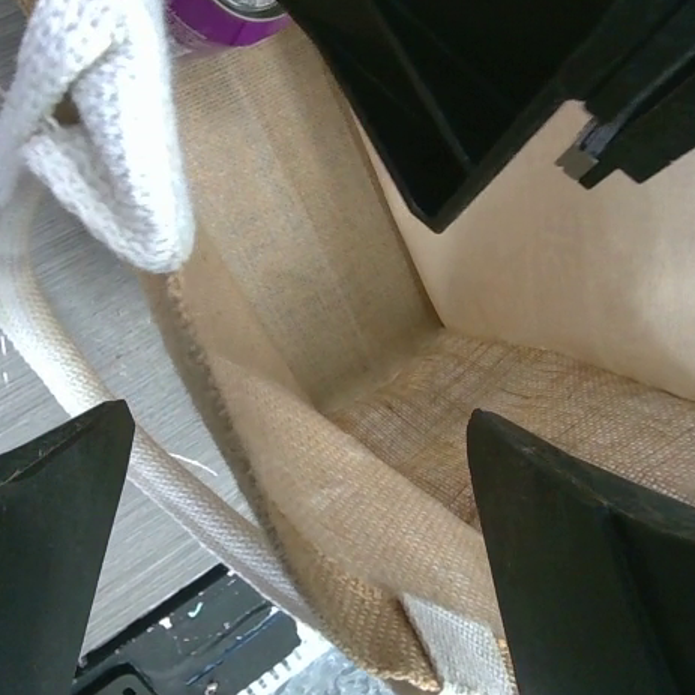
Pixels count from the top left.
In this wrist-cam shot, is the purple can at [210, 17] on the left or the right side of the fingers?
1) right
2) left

2) left

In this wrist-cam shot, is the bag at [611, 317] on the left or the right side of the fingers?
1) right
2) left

1) right

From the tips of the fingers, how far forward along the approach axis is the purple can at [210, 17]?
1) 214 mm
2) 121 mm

2) 121 mm

